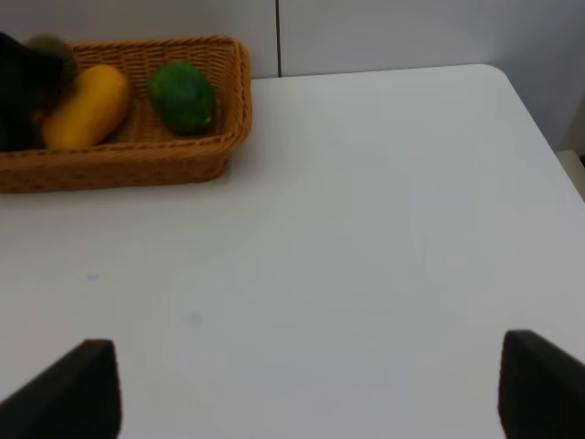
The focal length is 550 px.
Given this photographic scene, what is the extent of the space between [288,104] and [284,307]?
287 millimetres

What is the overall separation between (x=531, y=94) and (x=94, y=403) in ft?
2.449

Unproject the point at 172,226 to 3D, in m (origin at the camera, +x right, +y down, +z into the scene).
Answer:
(-0.110, 0.002, 0.508)

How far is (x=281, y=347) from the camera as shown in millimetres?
417

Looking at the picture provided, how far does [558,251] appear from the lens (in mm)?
478

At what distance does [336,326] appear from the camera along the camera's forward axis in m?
0.428

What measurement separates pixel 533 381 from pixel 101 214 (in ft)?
1.541

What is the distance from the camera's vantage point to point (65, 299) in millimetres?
452

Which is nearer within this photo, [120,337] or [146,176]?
[120,337]

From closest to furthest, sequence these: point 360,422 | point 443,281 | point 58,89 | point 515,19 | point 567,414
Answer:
point 567,414
point 360,422
point 443,281
point 58,89
point 515,19

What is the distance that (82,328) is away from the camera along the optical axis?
43.2 centimetres

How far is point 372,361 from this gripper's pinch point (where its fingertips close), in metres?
0.301

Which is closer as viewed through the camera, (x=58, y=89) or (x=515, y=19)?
(x=58, y=89)

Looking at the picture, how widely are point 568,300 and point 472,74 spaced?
13.34 inches

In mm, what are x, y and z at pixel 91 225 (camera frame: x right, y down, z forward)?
(-184, 2, 511)

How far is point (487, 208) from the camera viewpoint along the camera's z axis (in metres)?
0.516

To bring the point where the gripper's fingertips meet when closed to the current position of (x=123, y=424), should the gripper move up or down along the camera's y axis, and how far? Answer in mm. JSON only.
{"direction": "down", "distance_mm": 105}

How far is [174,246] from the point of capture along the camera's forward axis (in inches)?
19.34

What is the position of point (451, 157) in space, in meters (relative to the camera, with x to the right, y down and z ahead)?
(0.164, -0.068, 0.569)

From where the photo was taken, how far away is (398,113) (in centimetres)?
62.5

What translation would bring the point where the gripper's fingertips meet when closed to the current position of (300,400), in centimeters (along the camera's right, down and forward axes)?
(0.2, 9.3, 26.8)

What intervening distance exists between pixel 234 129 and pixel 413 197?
0.599 feet

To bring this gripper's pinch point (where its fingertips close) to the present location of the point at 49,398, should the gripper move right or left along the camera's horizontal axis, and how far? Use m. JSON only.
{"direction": "left", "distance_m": 0.047}

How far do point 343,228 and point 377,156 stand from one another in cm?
11.0

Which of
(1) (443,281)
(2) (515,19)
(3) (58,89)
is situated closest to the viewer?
(1) (443,281)

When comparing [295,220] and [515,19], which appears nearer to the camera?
[295,220]

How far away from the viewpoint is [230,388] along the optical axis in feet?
1.294
